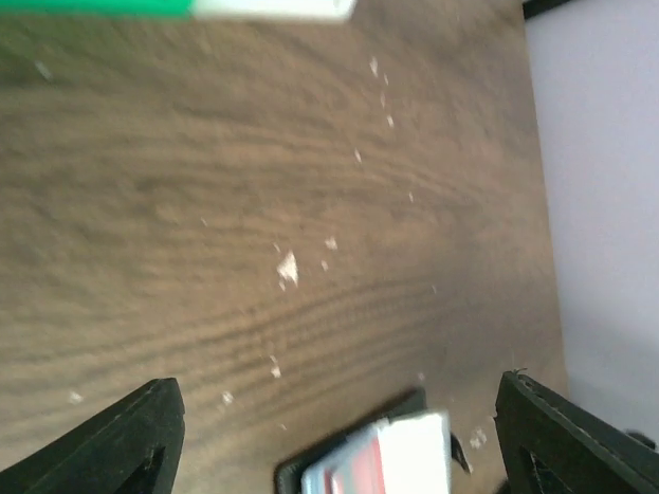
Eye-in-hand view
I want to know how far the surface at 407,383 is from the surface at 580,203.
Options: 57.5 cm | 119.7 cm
57.5 cm
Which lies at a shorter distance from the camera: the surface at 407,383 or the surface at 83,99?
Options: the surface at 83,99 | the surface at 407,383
the surface at 83,99
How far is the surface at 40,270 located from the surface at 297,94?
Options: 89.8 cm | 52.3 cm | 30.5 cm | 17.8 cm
17.8 cm
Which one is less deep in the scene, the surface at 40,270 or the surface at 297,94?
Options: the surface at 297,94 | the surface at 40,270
the surface at 40,270
